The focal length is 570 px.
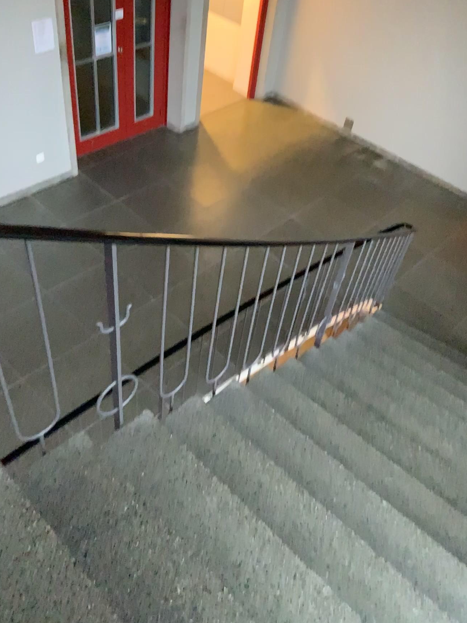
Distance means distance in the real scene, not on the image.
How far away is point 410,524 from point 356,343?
1.77 meters

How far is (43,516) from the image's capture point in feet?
5.56

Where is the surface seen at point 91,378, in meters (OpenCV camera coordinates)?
(-1.11, 0.53, 4.50)

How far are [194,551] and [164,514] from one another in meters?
0.16

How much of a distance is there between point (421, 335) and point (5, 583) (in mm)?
4118

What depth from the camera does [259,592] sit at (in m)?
1.83

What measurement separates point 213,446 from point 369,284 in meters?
2.23

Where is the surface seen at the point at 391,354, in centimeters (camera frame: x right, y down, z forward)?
(116, 31, 421)

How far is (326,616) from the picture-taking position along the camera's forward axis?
1825 millimetres

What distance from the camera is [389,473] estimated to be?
2763 millimetres

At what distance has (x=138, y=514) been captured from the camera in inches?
73.2

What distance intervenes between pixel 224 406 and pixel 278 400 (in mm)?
365

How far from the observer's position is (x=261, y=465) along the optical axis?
7.90ft

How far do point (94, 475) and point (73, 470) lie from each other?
7cm

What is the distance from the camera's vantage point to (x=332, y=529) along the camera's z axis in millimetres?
2218

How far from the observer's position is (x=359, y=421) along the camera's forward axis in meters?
3.11

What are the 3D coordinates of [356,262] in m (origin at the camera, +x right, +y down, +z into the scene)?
(0.82, -0.32, 3.80)

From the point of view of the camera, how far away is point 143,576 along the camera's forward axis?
66.5 inches

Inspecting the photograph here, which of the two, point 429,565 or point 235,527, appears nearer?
point 235,527
